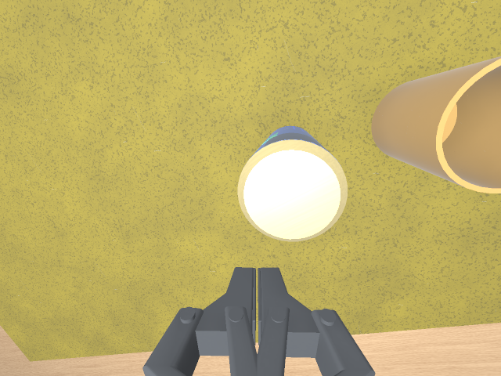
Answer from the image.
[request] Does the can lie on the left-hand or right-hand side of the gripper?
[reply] right
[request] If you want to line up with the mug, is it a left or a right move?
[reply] right
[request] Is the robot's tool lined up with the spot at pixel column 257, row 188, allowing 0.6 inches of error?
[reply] nope
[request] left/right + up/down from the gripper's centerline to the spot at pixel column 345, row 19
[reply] right by 2.9 inches / up by 5.1 inches
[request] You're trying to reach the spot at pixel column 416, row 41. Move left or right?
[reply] right
